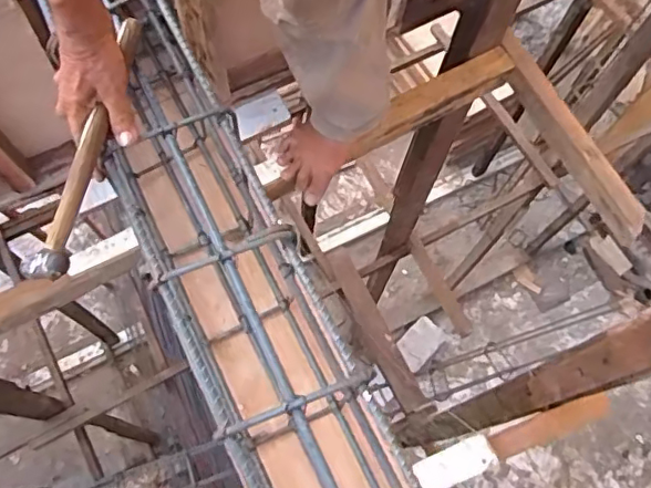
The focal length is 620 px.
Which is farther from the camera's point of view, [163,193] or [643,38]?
[643,38]

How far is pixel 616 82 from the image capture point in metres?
1.77

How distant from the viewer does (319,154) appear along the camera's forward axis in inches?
40.10

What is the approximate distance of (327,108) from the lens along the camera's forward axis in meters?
0.88

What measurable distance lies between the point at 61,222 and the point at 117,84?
14.6cm

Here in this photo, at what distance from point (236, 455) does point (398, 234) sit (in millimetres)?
1522

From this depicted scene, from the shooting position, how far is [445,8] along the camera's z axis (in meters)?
1.08

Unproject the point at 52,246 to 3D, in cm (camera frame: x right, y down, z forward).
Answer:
(-25.4, 0.2, 55.5)

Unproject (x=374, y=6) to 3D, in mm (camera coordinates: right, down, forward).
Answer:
(64, -316, 808)

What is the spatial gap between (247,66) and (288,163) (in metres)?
0.17

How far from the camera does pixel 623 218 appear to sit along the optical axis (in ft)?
3.38

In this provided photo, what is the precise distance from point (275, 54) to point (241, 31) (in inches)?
2.98

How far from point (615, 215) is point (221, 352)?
67.5cm

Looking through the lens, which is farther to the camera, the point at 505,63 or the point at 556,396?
the point at 505,63

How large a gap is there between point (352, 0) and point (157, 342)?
157.9cm

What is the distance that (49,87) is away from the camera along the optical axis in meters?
0.89

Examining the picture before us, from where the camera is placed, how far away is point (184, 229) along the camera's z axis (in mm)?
1008

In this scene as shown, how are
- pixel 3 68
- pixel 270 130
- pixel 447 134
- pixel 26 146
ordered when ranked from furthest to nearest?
1. pixel 447 134
2. pixel 270 130
3. pixel 26 146
4. pixel 3 68

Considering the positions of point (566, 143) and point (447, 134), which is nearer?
point (566, 143)

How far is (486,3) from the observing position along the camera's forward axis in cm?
99.0

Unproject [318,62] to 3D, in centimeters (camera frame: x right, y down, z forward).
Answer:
(-1.0, -23.7, 79.2)

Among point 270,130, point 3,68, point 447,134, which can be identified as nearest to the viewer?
point 3,68

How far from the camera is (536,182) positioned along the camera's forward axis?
7.683 feet
